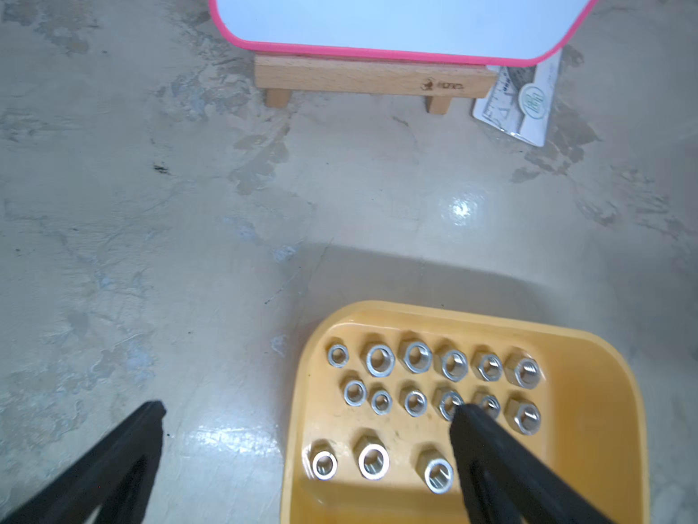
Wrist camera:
<question>I'm trying to aim at the wooden stand @ (283, 72) — tell me the sideways and up/down shift. Measure in inches.</question>
<answer>left by 0.9, then up by 3.7</answer>
<question>Horizontal and vertical move so the jaws point at the pink-framed whiteboard @ (513, 25)? Measure in inches.</question>
<answer>right by 5.6, then up by 4.8</answer>
<question>How much more must the gripper move forward for its fingers to be level with the wooden stand @ (283, 72)? Measure in inches.</question>
<answer>7.2</answer>
